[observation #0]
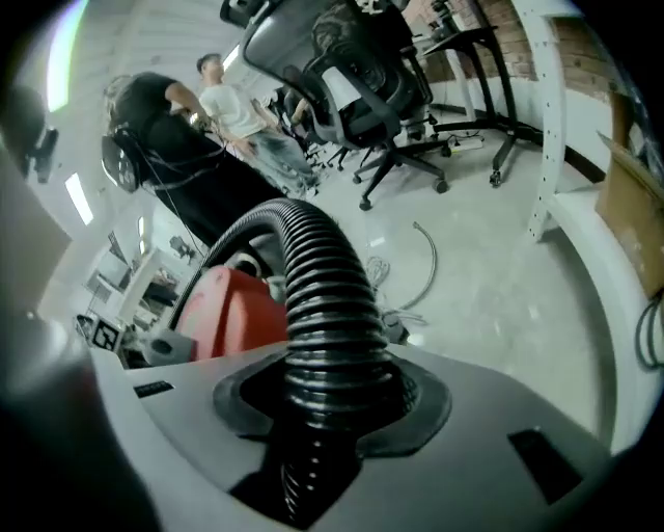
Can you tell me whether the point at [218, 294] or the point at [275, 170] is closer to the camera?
For the point at [218, 294] versus the point at [275, 170], closer to the camera is the point at [218, 294].

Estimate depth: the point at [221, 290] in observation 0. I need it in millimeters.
Along the camera's viewing axis, the point at [221, 290] in observation 0 is 134 mm out.

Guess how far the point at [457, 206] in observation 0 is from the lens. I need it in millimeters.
The point at [457, 206] in observation 0 appears at a camera distance of 526 mm.

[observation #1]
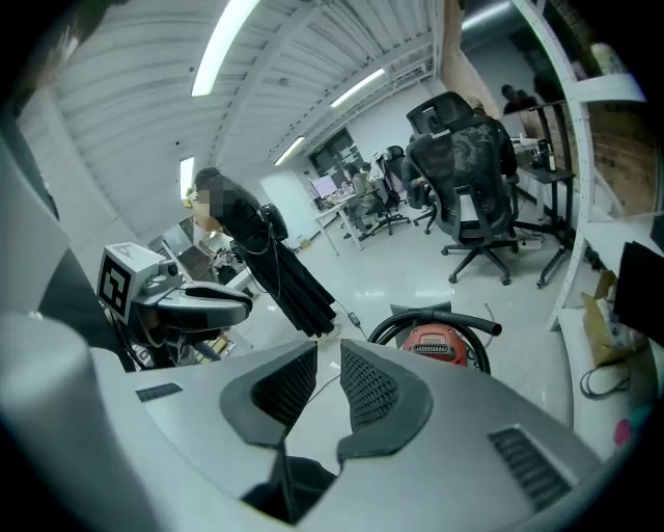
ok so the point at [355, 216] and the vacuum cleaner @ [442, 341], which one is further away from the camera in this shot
Ranking the point at [355, 216] and the vacuum cleaner @ [442, 341] by depth, the farther comes out as the point at [355, 216].

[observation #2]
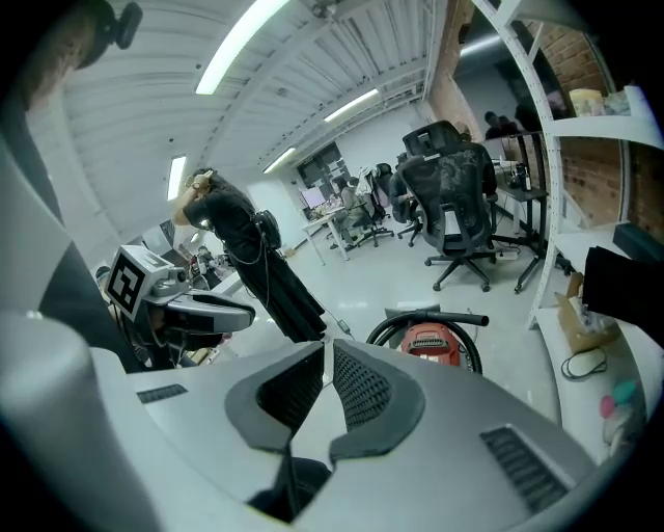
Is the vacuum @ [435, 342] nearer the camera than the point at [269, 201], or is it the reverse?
Checking the vacuum @ [435, 342] against the point at [269, 201], the one with less depth is the vacuum @ [435, 342].

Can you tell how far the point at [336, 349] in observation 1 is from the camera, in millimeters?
Measured from the camera, the point at [336, 349] in observation 1 is 1164 mm away.

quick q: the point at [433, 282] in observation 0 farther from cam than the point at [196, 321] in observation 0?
yep

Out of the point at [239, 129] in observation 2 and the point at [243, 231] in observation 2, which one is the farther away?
Checking the point at [239, 129] in observation 2 against the point at [243, 231] in observation 2, the farther from the camera turns out to be the point at [239, 129] in observation 2.

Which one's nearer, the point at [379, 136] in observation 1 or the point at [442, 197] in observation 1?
For the point at [379, 136] in observation 1 versus the point at [442, 197] in observation 1, closer to the camera is the point at [442, 197] in observation 1.

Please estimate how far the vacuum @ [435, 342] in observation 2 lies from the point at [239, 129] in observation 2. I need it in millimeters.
The vacuum @ [435, 342] in observation 2 and the point at [239, 129] in observation 2 sit about 3794 mm from each other.

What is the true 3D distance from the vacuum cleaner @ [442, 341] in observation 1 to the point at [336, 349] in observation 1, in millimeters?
The direct distance between the vacuum cleaner @ [442, 341] in observation 1 and the point at [336, 349] in observation 1 works out to 922 mm.

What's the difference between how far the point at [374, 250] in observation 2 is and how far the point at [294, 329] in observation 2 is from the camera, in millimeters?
Seen from the camera, the point at [374, 250] in observation 2 lies further off than the point at [294, 329] in observation 2 by about 1239 mm.

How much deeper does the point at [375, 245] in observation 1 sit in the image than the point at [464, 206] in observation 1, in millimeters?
Depth-wise, the point at [375, 245] in observation 1 exceeds the point at [464, 206] in observation 1 by 1612 mm.

